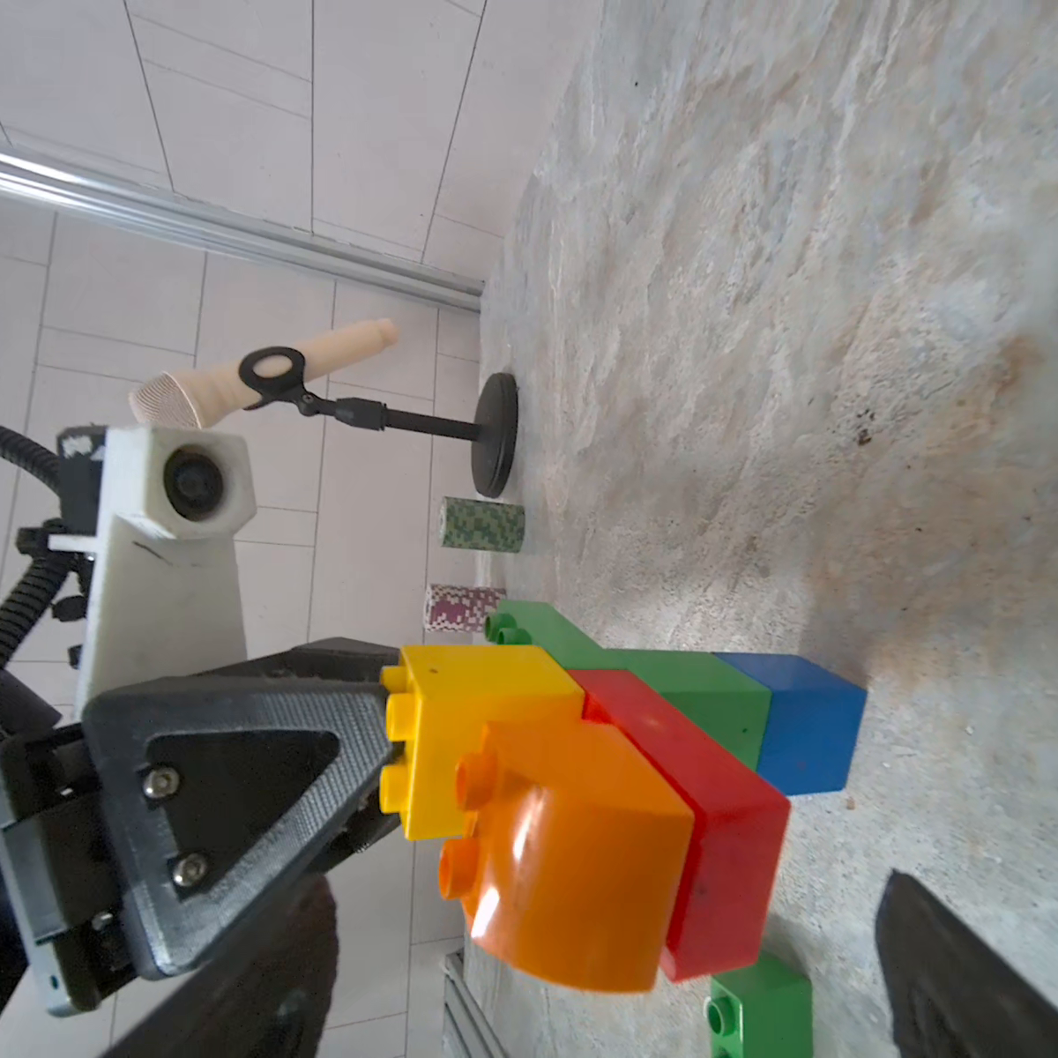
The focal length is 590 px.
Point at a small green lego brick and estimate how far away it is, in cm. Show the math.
Pixel: (762, 997)
Opposite edges: (706, 1005), (811, 1005)
Apparent span = 811 - 706 = 105 px
True span: about 3.4 cm
Depth = focal length * true span / apparent span = 590 * 3.4 / 105 = 19.1 cm
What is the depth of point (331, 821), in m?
0.14
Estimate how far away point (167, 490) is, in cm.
17.6
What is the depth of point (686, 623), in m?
0.29
